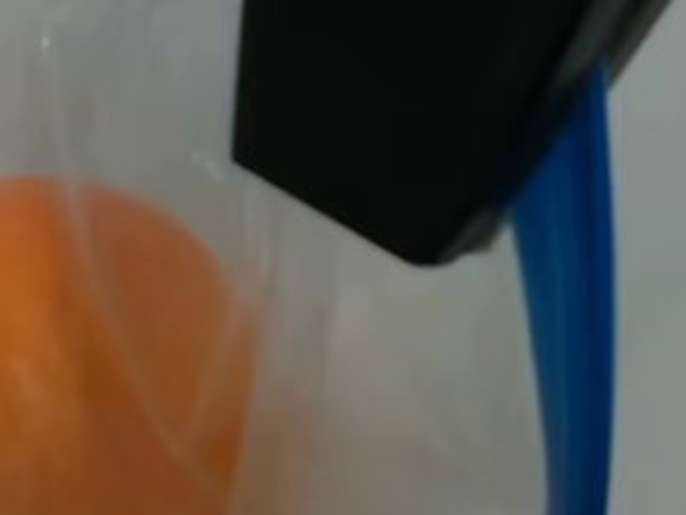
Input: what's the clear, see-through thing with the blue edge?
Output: a clear plastic bag
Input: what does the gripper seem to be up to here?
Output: handling a bagged item
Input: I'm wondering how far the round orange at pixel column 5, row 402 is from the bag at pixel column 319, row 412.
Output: Approx. 5.5 cm.
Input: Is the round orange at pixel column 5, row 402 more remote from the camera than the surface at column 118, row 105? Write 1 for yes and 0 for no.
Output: 0
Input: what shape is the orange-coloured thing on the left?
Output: it looks round, with a curved top edge.
